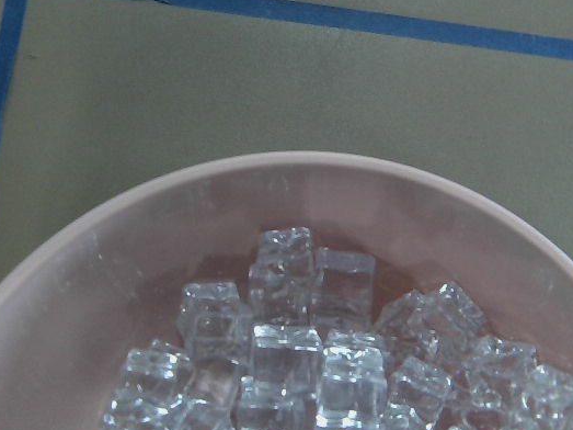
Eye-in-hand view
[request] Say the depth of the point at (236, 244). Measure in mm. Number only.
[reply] 179
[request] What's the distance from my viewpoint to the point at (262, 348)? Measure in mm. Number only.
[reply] 182
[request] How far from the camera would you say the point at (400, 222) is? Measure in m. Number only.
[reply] 0.155
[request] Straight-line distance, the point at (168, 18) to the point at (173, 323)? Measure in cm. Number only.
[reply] 13.9
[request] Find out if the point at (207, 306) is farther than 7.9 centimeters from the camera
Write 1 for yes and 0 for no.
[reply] 1
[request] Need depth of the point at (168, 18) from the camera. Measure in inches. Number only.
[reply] 9.3
